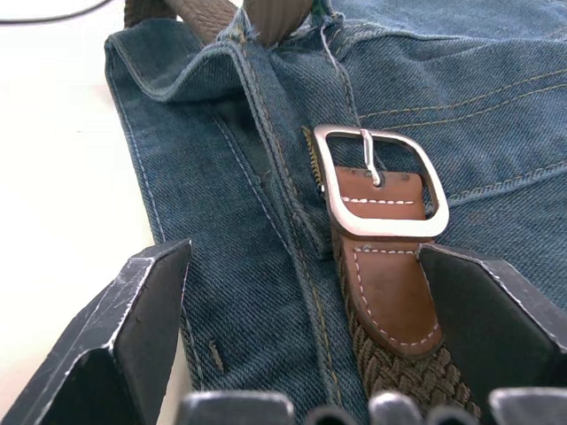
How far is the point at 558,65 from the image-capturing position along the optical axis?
152mm

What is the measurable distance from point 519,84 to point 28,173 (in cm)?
22.0

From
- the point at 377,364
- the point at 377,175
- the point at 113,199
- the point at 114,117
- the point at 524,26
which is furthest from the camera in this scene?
the point at 524,26

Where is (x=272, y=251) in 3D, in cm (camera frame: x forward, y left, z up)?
(11.7, 0.3, -1.5)

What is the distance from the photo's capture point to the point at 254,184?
13.2 cm

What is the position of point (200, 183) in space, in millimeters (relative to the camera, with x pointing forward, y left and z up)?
(133, 31, 10)

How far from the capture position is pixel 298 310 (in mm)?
102

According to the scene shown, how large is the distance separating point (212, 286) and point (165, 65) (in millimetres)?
112

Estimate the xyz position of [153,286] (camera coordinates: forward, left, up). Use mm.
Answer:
(73, 27, -17)

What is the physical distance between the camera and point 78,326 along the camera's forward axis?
0.06 meters

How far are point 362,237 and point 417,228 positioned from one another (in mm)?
19

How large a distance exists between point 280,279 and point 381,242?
0.110 ft

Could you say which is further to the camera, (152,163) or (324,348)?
(152,163)

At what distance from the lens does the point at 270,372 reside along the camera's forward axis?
0.303ft

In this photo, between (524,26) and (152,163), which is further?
(524,26)

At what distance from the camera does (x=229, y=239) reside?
0.391 ft

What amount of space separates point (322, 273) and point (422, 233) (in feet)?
0.11

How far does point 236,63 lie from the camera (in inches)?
4.58

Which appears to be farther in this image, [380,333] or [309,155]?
[309,155]

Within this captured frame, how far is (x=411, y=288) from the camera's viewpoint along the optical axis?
9.7cm

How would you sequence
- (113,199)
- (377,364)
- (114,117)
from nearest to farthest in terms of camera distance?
1. (377,364)
2. (113,199)
3. (114,117)

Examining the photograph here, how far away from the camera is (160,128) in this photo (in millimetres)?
151

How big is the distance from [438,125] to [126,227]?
0.417ft
